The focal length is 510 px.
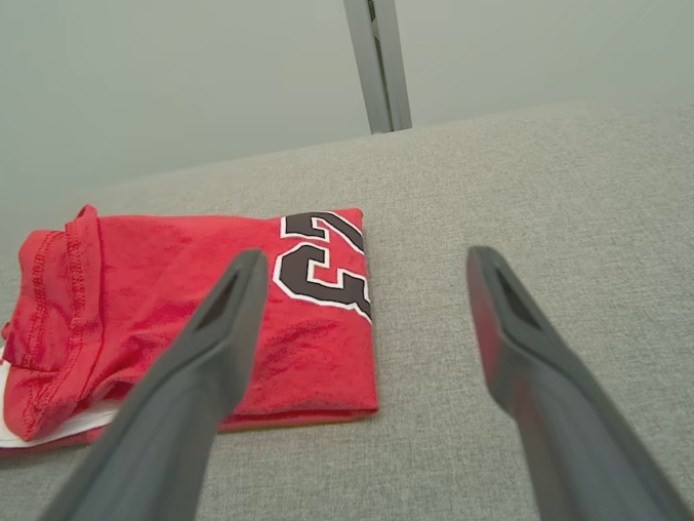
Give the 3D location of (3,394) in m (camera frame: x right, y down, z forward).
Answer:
(-0.182, 0.071, 0.271)

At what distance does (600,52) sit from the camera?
2.451 feet

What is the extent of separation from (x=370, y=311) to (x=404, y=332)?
0.026 m

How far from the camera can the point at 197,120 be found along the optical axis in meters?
0.887

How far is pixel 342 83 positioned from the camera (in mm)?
825

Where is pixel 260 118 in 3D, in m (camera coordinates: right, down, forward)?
(-0.150, -0.250, 0.874)

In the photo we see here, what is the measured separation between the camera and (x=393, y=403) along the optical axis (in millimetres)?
245

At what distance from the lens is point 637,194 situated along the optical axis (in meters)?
0.330

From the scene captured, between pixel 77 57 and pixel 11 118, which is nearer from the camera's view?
pixel 77 57

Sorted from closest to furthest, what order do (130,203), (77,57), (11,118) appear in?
(130,203) < (77,57) < (11,118)

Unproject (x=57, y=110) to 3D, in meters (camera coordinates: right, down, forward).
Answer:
(-0.527, -0.274, 0.900)

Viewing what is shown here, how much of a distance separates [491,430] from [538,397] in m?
0.163

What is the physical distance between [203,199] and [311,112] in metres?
0.454

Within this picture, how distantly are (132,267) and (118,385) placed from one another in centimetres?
6.8

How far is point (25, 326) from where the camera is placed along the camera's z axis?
28.8 cm

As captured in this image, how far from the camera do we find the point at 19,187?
1.005m

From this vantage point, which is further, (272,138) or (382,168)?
(272,138)

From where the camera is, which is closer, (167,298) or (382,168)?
(167,298)

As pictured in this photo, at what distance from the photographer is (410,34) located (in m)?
0.768

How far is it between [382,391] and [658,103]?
0.393m

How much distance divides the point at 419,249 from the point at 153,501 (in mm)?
276

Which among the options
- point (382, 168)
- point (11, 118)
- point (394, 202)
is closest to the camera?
point (394, 202)

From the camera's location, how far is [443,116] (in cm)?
83.9
